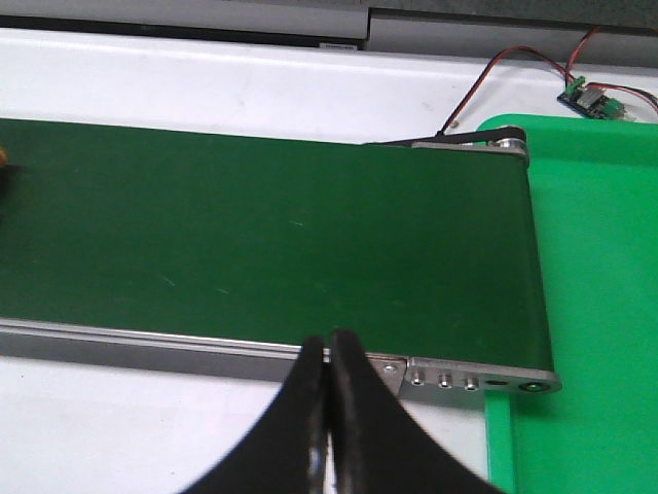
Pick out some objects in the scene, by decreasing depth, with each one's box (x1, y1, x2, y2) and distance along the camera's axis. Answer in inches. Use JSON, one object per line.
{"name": "small green circuit board", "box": [557, 76, 626, 119], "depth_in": 17.7}
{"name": "green plastic tray", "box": [482, 115, 658, 494], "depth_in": 16.2}
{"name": "dark green board", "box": [0, 120, 552, 370], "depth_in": 12.0}

